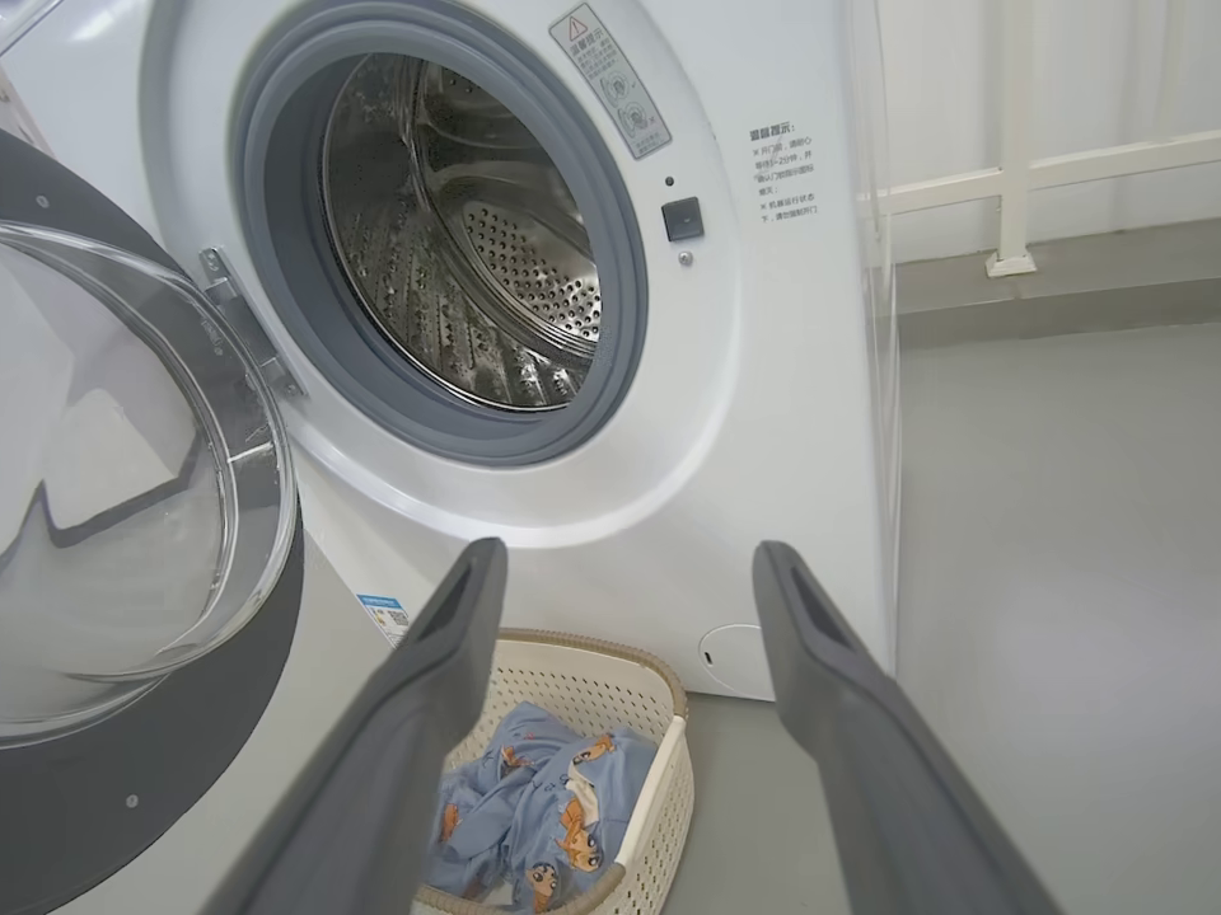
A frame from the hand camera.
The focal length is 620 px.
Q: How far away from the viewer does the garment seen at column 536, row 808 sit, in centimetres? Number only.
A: 47.8
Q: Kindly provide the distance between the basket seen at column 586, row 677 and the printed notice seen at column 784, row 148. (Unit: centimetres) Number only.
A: 44.7
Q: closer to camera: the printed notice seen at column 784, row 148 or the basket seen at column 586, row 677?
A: printed notice
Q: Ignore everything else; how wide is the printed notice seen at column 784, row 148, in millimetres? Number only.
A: 29
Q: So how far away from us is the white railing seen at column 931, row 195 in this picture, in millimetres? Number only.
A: 948
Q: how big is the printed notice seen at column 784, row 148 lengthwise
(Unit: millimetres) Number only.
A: 46
